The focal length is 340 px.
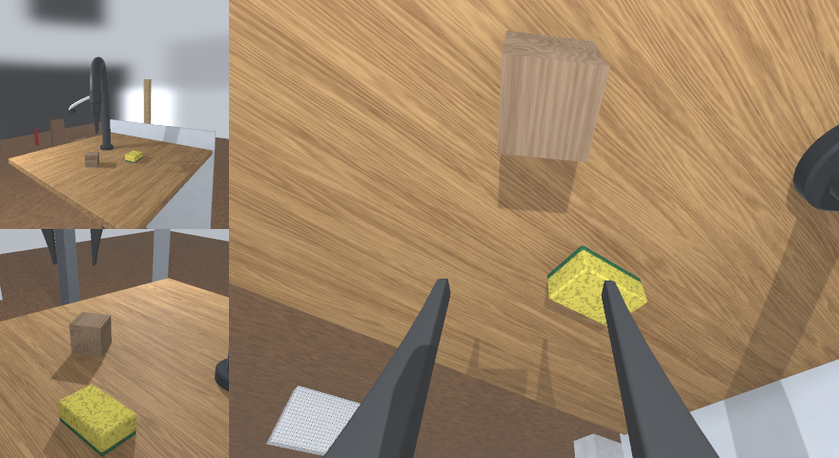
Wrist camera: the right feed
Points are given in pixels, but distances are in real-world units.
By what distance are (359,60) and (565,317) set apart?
0.364 meters

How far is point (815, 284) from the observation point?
424mm

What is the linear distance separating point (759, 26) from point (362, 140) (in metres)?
0.315

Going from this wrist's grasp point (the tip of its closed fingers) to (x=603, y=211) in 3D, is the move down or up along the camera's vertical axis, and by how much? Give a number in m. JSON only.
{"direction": "up", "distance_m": 0.042}

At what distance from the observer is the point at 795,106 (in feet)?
0.910

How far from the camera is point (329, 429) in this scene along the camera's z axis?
2215mm

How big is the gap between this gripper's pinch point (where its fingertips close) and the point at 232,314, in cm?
223.8

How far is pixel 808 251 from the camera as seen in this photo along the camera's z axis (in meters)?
0.386

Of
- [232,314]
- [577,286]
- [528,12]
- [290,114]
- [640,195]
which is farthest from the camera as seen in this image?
[232,314]

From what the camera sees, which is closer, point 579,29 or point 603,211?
point 579,29

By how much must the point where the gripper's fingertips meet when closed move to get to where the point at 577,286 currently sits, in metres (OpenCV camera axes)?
(0.049, 0.037, 0.218)

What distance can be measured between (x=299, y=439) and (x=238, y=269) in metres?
2.364

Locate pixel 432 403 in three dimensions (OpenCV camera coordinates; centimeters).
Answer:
(-72.7, 124.6, 244.6)

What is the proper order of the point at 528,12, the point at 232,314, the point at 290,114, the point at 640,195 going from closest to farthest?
the point at 528,12, the point at 290,114, the point at 640,195, the point at 232,314

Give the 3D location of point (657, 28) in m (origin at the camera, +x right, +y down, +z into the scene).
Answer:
(0.087, -0.140, 0.240)

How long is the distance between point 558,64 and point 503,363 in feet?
1.511

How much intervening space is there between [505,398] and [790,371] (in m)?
2.188

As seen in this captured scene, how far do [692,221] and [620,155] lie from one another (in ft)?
0.382

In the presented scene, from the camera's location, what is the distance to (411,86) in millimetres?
262

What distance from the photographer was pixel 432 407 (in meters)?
2.498

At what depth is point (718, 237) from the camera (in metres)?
0.370

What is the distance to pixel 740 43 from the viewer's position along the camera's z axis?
0.247 meters

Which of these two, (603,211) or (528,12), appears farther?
(603,211)

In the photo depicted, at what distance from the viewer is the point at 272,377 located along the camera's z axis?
2.161 meters

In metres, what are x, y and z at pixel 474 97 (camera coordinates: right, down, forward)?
(-0.047, -0.103, 0.268)

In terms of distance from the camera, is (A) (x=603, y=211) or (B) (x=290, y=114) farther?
(A) (x=603, y=211)

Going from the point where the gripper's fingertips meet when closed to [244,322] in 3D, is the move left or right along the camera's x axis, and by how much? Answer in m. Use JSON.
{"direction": "left", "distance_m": 1.501}
